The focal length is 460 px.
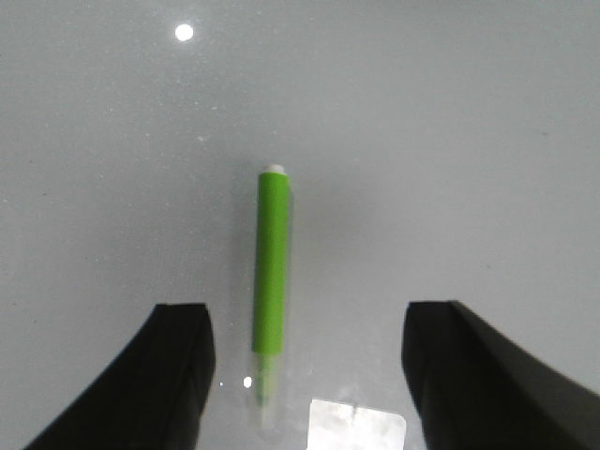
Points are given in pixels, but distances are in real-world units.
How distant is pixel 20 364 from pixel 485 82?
29.5 centimetres

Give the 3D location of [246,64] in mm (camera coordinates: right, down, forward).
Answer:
(-29, -86, 265)

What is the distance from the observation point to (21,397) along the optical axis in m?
0.237

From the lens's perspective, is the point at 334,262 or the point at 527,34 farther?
the point at 527,34

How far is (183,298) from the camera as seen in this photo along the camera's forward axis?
0.246 m

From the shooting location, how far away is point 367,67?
0.267 meters

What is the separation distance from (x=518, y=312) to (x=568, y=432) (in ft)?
0.671

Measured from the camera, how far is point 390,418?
242 millimetres

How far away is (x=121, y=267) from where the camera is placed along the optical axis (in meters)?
0.248

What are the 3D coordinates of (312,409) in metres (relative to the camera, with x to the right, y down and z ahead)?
(0.008, 0.101, 0.241)

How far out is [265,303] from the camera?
0.236 meters

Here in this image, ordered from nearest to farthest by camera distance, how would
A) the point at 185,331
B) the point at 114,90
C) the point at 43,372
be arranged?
the point at 185,331 → the point at 43,372 → the point at 114,90

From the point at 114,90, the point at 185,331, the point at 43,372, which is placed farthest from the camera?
the point at 114,90

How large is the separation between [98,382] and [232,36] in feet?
0.747

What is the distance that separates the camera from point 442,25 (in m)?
0.272

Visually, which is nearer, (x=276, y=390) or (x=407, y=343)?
(x=407, y=343)

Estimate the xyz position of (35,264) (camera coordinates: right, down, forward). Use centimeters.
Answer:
(-13.8, 2.7, 24.6)

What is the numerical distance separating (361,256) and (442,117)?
0.302 ft

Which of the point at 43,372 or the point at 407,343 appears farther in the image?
the point at 43,372

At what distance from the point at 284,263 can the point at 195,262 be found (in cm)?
4.8

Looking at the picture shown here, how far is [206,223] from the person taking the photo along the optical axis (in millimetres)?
252

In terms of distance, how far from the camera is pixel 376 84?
0.872ft

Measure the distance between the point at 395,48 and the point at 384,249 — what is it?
11.7 centimetres
